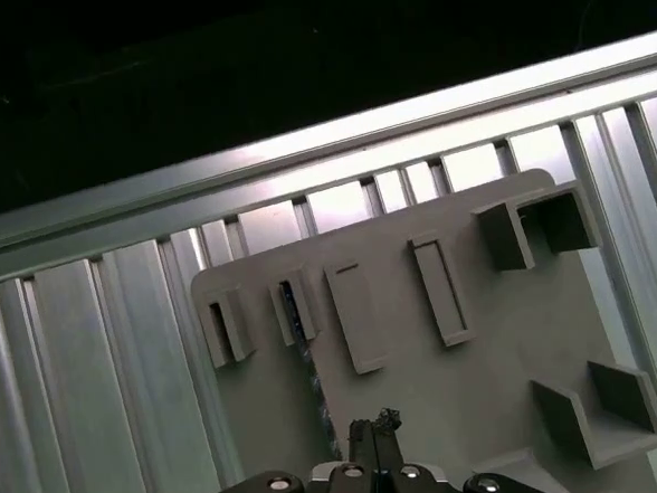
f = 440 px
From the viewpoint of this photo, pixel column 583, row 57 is 249 mm away.
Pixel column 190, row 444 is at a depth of 239 mm.
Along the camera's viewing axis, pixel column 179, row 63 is 950 mm out.
